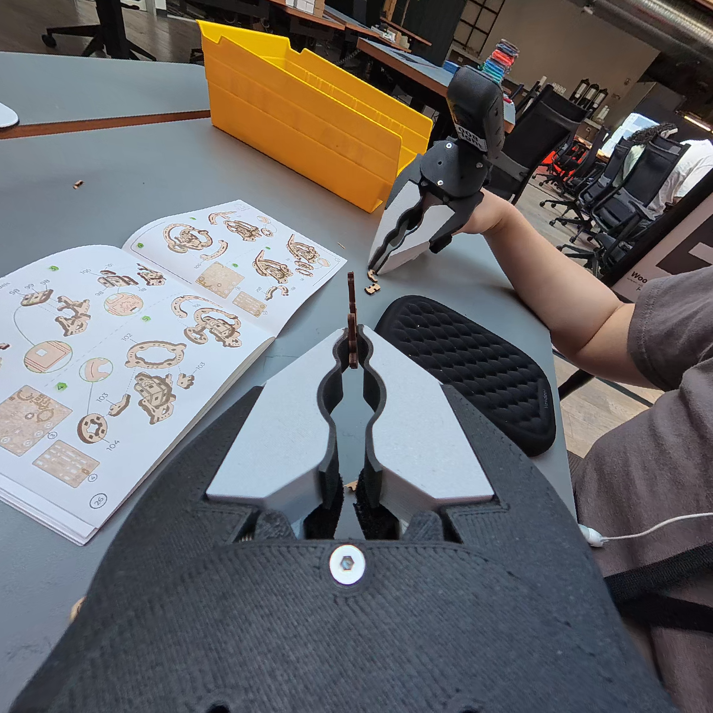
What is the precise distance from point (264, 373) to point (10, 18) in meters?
3.905

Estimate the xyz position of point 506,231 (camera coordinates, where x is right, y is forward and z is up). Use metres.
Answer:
(0.193, 0.386, 0.161)

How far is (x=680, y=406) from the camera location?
0.250 meters

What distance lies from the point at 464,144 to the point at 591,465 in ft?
1.146

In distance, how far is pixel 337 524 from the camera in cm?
16.9

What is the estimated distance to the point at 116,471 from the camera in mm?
145

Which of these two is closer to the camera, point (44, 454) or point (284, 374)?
point (284, 374)

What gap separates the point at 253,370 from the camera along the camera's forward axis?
0.212m

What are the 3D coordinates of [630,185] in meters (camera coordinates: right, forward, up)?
(2.374, 2.590, 1.477)

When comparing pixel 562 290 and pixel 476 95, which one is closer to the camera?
pixel 476 95

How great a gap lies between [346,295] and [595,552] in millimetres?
302

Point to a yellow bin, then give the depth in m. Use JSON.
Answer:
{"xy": [309, 115], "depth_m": 0.373}

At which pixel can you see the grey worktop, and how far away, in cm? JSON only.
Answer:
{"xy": [115, 185], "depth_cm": 27.9}

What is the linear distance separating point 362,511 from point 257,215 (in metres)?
0.309

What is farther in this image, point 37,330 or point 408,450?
point 37,330

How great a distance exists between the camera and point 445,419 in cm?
8.3

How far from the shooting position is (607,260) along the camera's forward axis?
7.082ft

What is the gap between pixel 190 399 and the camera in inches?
6.77

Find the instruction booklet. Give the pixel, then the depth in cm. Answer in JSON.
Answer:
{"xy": [127, 363], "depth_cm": 17.2}

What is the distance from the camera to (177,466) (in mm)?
71
